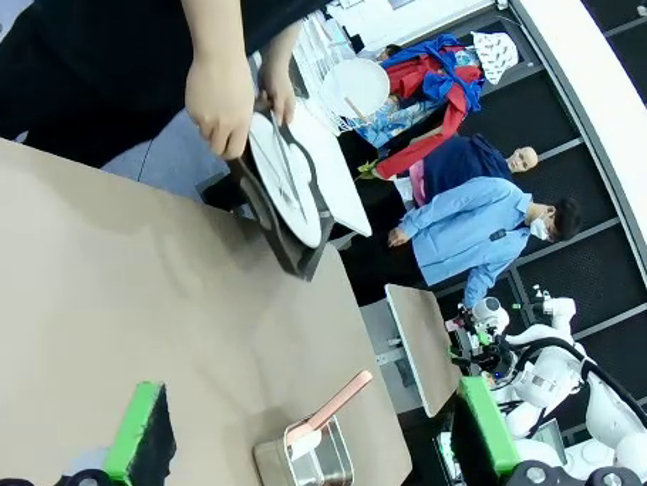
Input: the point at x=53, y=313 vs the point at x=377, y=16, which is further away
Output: Probably the point at x=377, y=16.
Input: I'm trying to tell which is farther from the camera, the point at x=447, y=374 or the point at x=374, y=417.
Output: The point at x=447, y=374, it's more distant.
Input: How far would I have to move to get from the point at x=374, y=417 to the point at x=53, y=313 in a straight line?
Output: 31.0 in or so.
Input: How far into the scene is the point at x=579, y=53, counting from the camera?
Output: Somewhere near 111.5 in.
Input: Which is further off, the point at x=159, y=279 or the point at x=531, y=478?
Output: The point at x=159, y=279 is farther.
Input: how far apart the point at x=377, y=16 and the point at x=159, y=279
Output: Estimated: 128.8 in.
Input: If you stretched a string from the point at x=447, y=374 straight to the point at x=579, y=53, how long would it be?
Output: Approximately 84.1 in.
